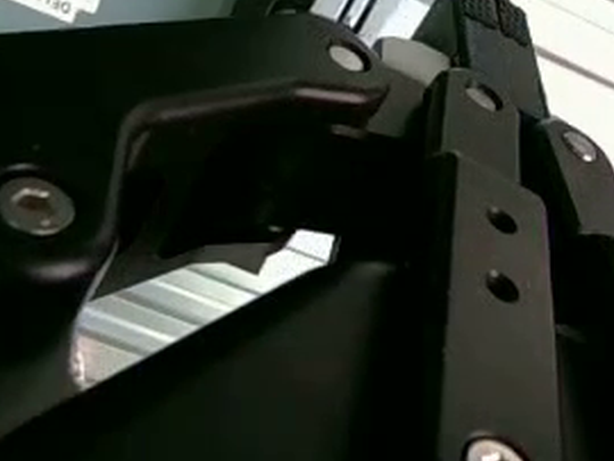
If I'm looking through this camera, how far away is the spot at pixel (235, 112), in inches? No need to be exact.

4

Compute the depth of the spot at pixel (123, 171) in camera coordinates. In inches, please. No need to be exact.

3

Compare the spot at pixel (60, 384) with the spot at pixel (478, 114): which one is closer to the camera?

spot at pixel (60, 384)

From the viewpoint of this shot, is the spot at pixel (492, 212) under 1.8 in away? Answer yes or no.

No

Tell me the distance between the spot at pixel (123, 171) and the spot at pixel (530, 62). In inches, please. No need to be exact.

3

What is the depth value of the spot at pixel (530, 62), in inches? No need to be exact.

6

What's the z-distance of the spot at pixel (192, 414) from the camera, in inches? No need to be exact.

3

